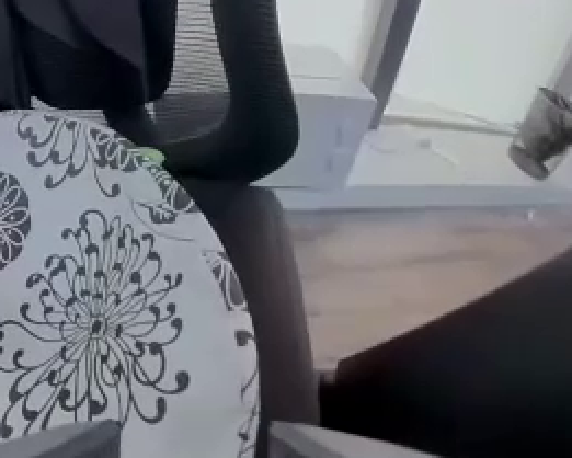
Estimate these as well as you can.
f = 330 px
Input: From where the camera sits, does the surface at (373, 327) lie nearer than the surface at (288, 413)? (Y/N)
Output: N
Input: I want to know how far the surface at (360, 261) is from the camera.
Output: approximately 826 millimeters
Input: What's the range from the camera to the surface at (174, 104)?
Output: approximately 222 millimeters
